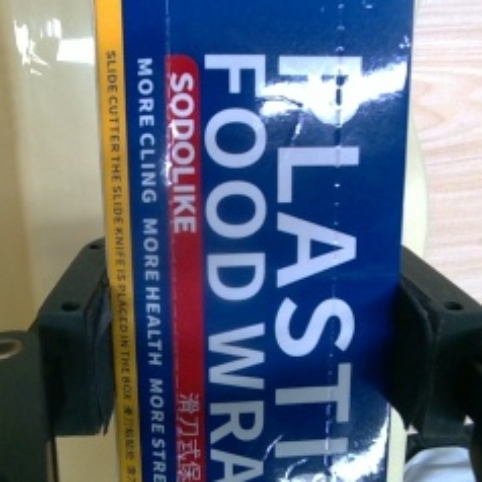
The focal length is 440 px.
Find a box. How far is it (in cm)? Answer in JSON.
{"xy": [264, 239], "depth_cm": 7.8}
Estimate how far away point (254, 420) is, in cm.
8.4
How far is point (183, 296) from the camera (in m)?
0.079
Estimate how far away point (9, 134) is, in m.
0.241
